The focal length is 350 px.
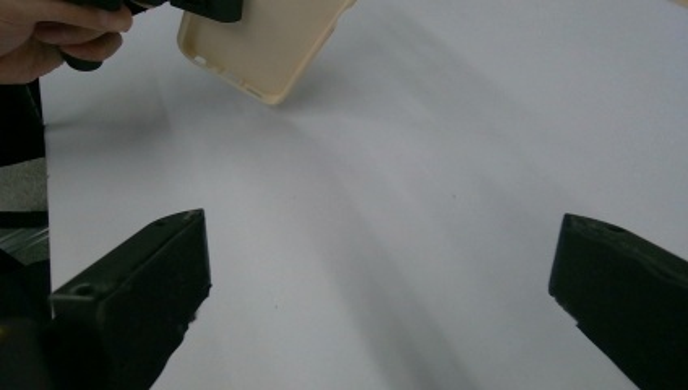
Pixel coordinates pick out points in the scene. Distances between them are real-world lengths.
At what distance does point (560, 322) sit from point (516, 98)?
0.15 metres

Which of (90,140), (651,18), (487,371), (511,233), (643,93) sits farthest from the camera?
(90,140)

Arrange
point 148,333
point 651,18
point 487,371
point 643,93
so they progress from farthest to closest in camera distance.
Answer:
point 651,18, point 643,93, point 487,371, point 148,333

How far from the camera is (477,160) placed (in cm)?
22.9

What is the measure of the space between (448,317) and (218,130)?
0.23m

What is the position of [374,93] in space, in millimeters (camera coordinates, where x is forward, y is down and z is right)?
(278, -80, 24)

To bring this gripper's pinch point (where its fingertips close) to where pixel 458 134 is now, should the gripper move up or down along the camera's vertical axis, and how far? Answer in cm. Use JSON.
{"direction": "up", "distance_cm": 4.8}

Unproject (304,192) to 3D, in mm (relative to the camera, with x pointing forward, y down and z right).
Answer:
(242, -1, -27)

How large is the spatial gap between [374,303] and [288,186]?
0.332 feet

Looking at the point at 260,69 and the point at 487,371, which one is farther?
the point at 260,69

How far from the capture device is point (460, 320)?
0.18 metres

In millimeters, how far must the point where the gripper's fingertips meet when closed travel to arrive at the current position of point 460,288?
104

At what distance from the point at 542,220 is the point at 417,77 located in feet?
0.47

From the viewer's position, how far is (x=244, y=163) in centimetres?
26.8

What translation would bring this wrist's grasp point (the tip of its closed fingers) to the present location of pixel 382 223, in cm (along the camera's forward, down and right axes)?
(10.6, 1.1, 1.5)

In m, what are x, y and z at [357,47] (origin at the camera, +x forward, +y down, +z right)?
(0.312, -0.130, 0.013)

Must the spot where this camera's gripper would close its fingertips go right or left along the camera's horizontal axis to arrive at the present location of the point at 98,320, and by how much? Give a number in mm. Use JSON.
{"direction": "left", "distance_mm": 46}

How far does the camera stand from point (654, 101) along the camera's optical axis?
226 mm

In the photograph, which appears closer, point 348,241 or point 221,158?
point 348,241

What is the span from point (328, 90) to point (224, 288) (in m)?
0.17

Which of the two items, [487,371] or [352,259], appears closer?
[487,371]

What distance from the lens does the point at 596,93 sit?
238 mm

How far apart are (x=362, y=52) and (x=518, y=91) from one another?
13.2cm

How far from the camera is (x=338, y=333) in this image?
190 millimetres

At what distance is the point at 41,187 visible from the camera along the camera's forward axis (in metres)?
1.17

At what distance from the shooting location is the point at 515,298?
0.18m

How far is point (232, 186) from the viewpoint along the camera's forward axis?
10.17 inches
